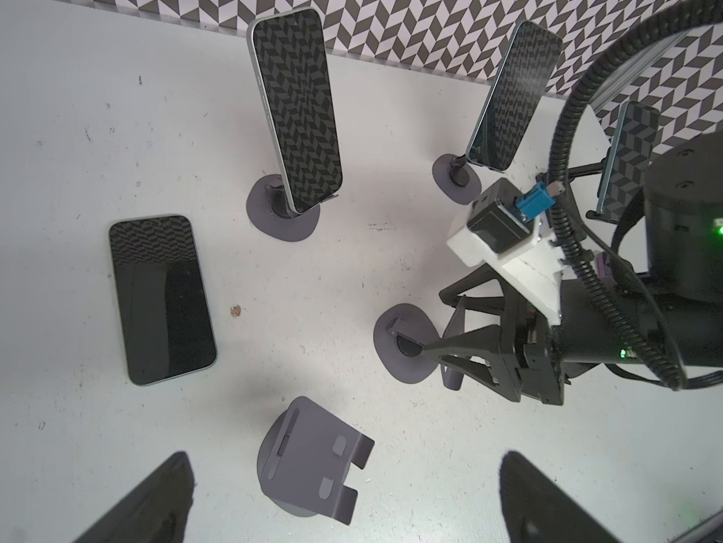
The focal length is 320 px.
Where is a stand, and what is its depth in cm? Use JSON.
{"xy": [287, 225], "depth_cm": 37.7}
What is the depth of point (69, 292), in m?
0.286
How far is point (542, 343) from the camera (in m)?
0.216
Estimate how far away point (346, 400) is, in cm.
33.0
